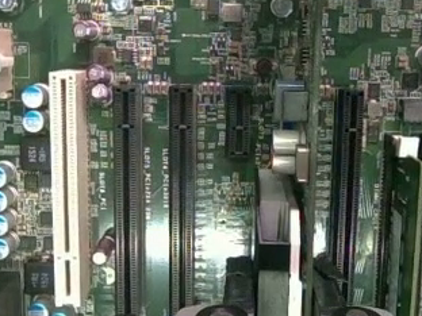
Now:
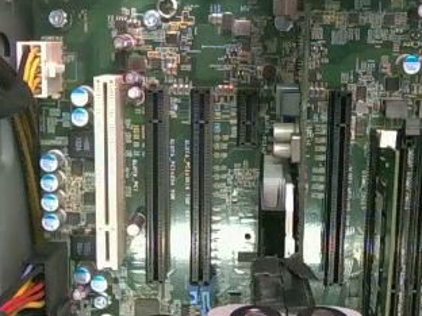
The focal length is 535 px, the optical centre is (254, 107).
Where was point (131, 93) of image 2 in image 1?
[96, 92]
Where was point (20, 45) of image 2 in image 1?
out of view
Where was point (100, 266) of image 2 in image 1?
[59, 303]
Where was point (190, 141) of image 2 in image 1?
[168, 149]
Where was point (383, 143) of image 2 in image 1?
[402, 152]
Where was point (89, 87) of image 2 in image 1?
[45, 84]
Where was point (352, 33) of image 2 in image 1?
[363, 19]
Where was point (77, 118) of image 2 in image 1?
[30, 122]
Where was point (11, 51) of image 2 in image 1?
out of view
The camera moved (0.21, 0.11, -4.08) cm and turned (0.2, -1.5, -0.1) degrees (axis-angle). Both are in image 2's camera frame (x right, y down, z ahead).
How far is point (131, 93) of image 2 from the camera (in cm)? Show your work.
Same point in image 1: (96, 92)
Lens distortion: small
With the camera's turn undone = (96, 92) rotated by (-0.2, 1.5, 0.1) degrees = (111, 94)
Parallax in x = 111 - 131 = -20 px
Pixels from centre = 111 - 254 = -143 px
Depth = (focal length * move right - pixels from centre * move ahead) / parallax = (535 * 0.21 - (-143) * (-4.08)) / (-20) = (112.35 - 583.44) / (-20) = -471.09 / (-20) = 23.6 cm
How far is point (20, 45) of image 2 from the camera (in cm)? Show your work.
Same point in image 1: out of view, so can't triangulate
Depth by eye ~ 21.5 cm
